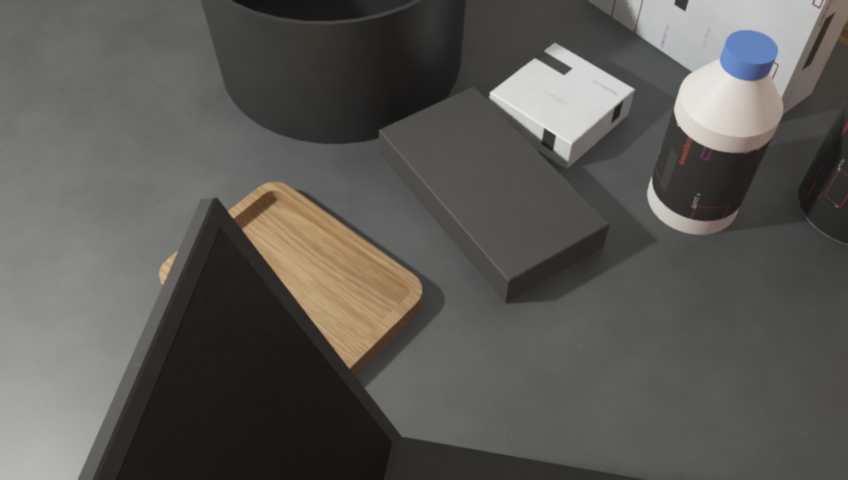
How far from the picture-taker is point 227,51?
62.3 centimetres

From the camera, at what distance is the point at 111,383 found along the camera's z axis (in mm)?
536

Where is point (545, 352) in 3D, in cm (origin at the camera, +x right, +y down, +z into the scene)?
(7.6, 7.1, 55.0)

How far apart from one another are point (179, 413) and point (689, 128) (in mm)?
362

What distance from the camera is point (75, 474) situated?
0.502 metres

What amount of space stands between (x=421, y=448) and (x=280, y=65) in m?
0.274

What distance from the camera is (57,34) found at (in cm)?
72.9

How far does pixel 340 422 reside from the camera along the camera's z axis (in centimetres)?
43.7

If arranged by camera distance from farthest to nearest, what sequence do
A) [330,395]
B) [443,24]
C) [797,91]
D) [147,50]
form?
1. [147,50]
2. [797,91]
3. [443,24]
4. [330,395]

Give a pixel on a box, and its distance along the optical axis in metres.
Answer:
(562, 104), 0.642 metres

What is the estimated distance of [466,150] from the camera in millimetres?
616

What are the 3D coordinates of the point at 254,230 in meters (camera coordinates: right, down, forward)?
(-0.116, -0.007, 0.603)

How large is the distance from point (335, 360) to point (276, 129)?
0.889 feet

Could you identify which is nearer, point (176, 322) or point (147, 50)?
point (176, 322)

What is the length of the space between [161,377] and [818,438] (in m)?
0.389

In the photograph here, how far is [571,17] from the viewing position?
74.4cm

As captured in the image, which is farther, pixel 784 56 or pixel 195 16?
pixel 195 16

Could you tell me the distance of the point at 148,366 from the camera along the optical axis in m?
0.309
